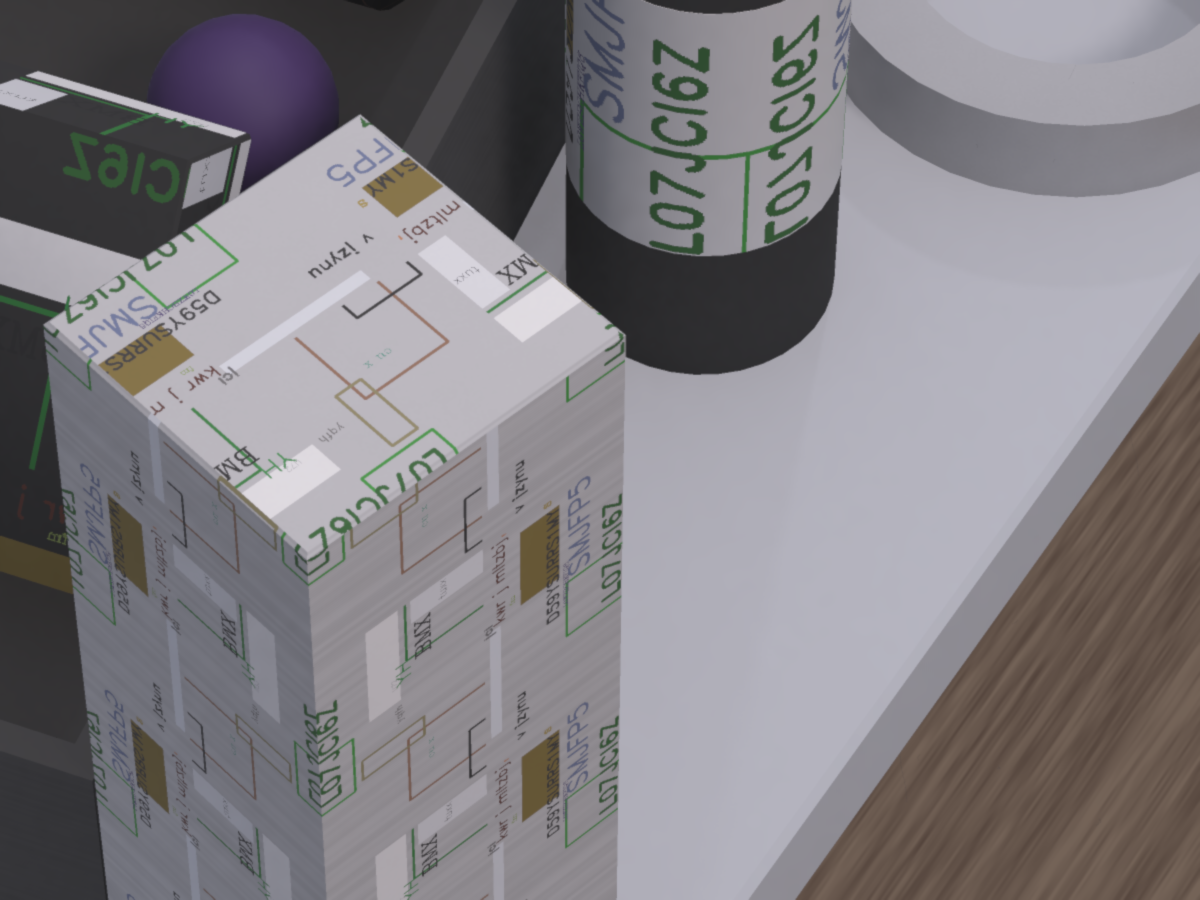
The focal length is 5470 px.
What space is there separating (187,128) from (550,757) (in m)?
0.188

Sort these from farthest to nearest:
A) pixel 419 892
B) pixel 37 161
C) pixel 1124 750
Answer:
pixel 1124 750, pixel 37 161, pixel 419 892

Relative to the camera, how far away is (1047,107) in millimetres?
1218

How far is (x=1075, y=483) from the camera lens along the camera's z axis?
120.5cm

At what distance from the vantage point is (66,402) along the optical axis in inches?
37.23

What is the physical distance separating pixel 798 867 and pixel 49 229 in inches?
8.02

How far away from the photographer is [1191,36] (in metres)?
1.232

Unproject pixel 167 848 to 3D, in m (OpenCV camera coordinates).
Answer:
(-0.081, 0.075, 1.029)

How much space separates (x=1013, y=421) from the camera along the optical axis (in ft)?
3.913

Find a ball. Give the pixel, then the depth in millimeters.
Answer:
(251, 87), 1195 millimeters

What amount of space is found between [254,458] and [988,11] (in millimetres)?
397

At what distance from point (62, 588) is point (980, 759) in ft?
2.958

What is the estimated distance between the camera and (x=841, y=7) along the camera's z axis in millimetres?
1134

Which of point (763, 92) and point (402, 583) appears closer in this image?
point (402, 583)

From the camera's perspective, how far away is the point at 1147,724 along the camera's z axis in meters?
2.003

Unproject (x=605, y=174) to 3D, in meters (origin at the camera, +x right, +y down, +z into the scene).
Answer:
(0.001, -0.058, 1.162)

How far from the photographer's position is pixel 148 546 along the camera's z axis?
953mm

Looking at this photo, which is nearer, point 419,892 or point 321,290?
point 321,290
